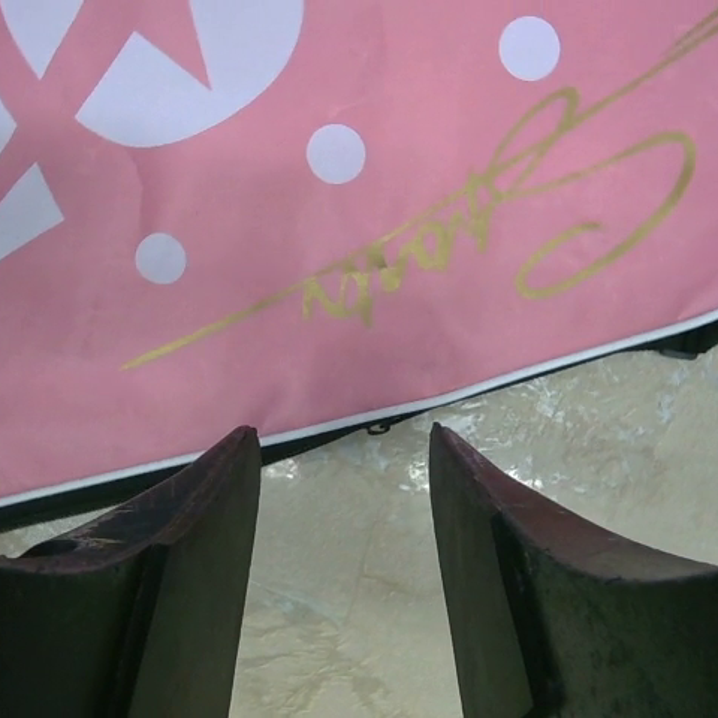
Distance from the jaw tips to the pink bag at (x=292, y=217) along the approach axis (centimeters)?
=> 8
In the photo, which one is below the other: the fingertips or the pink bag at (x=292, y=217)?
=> the fingertips
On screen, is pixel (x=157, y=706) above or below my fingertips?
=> below
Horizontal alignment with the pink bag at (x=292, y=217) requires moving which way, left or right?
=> left
